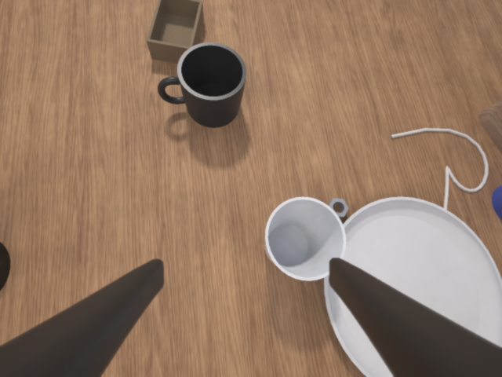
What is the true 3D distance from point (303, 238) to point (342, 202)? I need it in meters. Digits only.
0.08

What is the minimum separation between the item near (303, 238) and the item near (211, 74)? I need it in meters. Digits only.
0.15

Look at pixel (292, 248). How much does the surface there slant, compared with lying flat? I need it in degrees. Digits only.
0

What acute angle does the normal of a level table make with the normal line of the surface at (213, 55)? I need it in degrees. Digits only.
89

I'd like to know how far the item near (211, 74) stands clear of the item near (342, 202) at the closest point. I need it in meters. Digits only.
0.19

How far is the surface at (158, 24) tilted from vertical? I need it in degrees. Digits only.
2

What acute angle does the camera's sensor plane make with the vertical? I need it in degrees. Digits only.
72

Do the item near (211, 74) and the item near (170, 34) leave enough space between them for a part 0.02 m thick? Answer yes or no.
Yes

